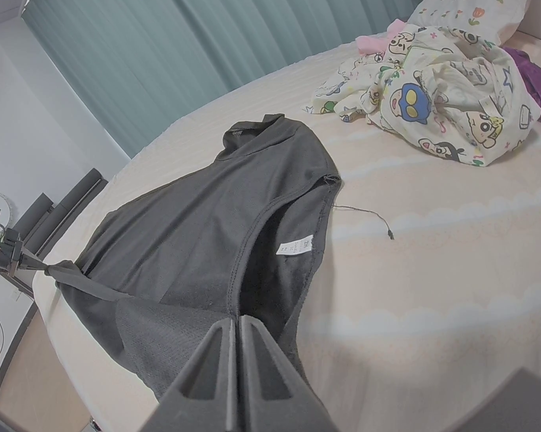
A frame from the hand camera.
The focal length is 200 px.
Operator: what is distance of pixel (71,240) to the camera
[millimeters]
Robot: 533 mm
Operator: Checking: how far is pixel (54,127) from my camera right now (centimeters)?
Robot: 133.4 cm
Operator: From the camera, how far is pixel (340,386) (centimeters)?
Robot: 9.7 cm
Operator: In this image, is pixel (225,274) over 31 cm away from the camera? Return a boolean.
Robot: False
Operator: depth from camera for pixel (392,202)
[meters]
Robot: 0.171 m
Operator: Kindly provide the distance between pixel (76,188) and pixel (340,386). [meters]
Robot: 2.604 m
